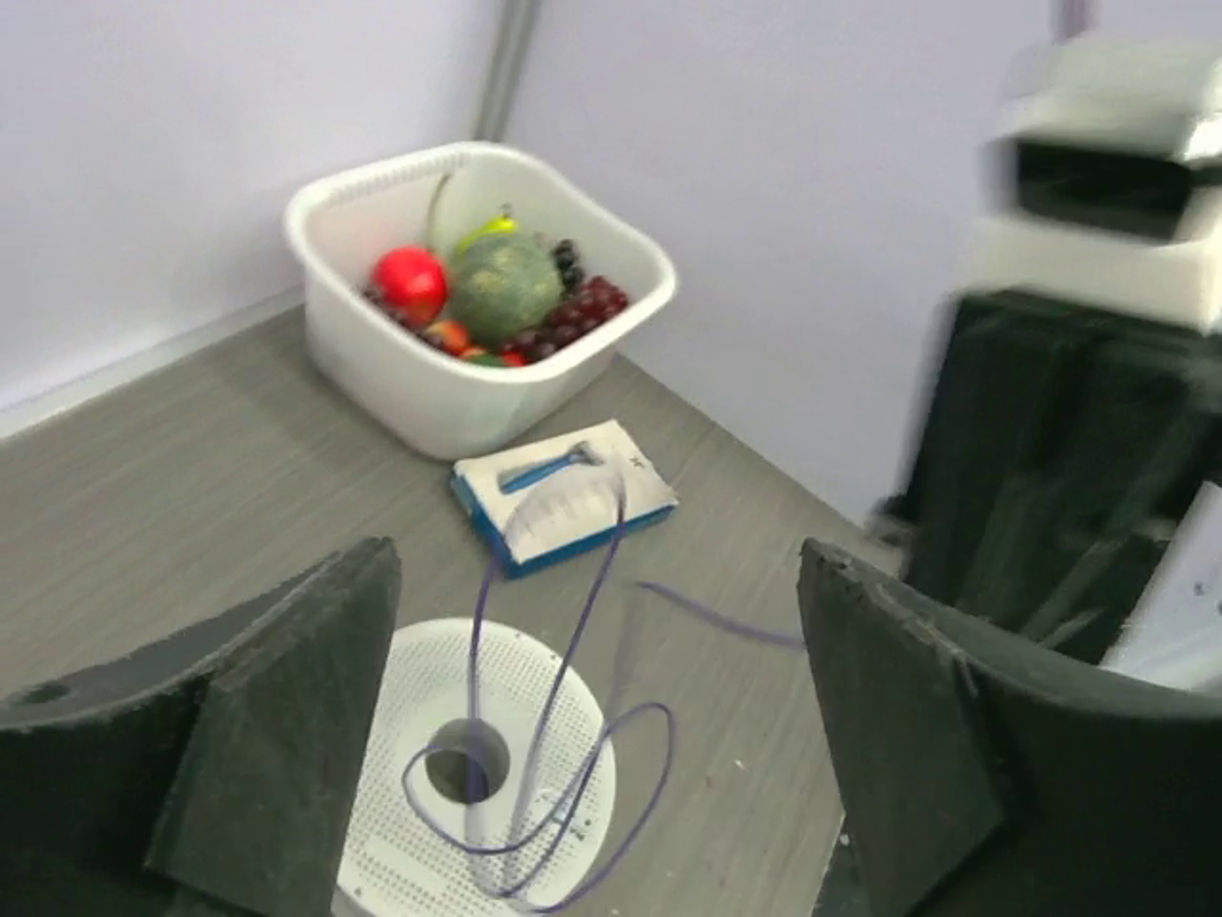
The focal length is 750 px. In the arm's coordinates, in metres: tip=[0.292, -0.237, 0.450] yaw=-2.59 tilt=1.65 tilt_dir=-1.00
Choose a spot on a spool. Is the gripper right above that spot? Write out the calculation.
Spool: at (442, 690)
Spot straight below the gripper: below the picture
Error right in the picture ≈ 0.002 m
Error up in the picture ≈ 0.150 m
Picture right, in the arm's axes = (cos(yaw), sin(yaw)) = (cos(-2.59), sin(-2.59)) = (-0.852, -0.524)
Picture up, in the arm's axes = (-sin(yaw), cos(yaw)) = (0.524, -0.852)
Move = error right × picture right + error up × picture up = 0.002 × (-0.852, -0.524) + 0.150 × (0.524, -0.852) = (0.077, -0.129) m
Target = tip + move = (0.292, -0.237) + (0.077, -0.129) = (0.369, -0.366) m
Length of the move = √(0.077² + (-0.129)²) = 0.150 m
Lined up (within 0.02 m)? 0.150 ≥ 0.02, so no
